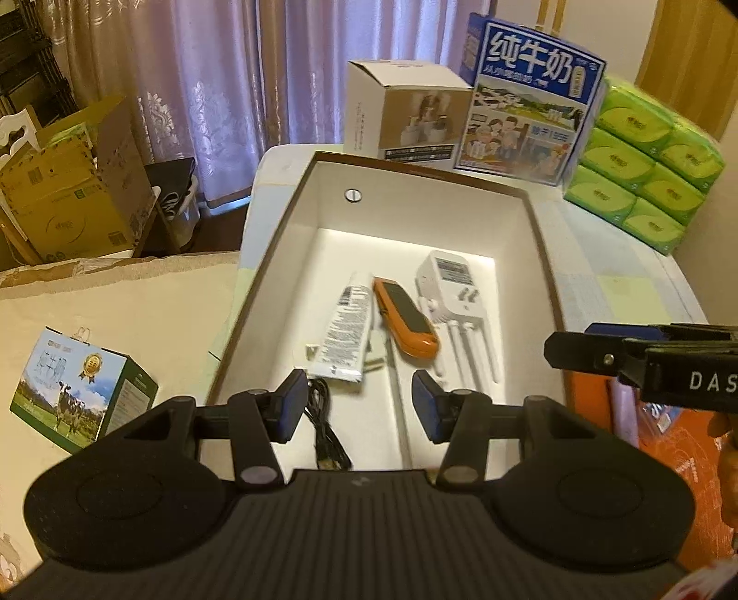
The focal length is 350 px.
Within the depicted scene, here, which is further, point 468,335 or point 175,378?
point 175,378

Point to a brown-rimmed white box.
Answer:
[277, 259]

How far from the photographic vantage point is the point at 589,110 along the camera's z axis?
1.416ft

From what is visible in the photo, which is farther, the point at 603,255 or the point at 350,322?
the point at 603,255

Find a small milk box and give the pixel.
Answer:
(79, 388)

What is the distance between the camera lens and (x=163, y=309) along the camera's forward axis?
0.675m

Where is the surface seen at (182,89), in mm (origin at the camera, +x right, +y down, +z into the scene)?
(-745, -846, 1110)

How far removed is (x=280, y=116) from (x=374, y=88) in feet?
3.345

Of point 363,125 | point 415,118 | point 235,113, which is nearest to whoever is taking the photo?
point 415,118

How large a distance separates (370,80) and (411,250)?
0.228 metres

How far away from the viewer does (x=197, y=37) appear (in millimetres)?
946

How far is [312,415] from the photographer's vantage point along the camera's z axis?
11.44 inches

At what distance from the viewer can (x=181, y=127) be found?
4.113 ft

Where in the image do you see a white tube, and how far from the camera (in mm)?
[344, 333], 319 mm

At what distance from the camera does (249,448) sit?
0.070 m

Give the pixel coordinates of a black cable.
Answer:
[325,429]

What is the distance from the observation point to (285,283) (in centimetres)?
33.2

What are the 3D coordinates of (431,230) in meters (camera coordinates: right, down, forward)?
(0.088, -0.078, 0.420)

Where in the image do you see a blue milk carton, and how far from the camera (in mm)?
[531,102], 447 mm

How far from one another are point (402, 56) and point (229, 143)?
2.755 feet

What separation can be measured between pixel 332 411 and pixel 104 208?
2.793 feet

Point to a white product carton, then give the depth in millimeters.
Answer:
[406, 116], 389 millimeters

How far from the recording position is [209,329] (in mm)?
656
